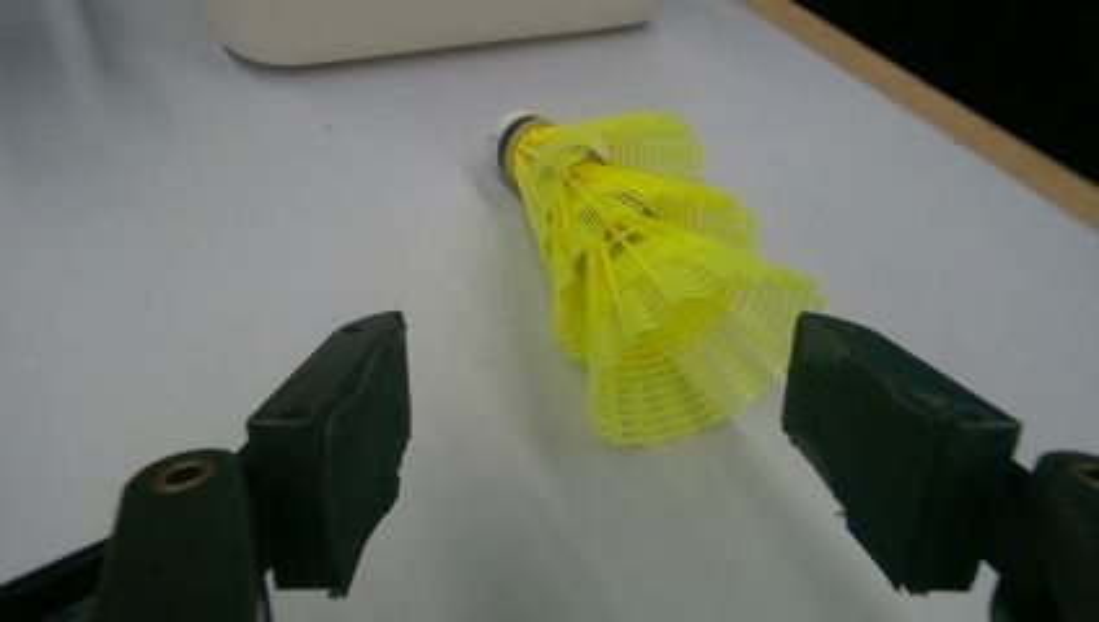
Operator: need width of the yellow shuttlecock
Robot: 0.057m, roughly.
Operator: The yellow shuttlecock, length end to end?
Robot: Probably 0.097m.
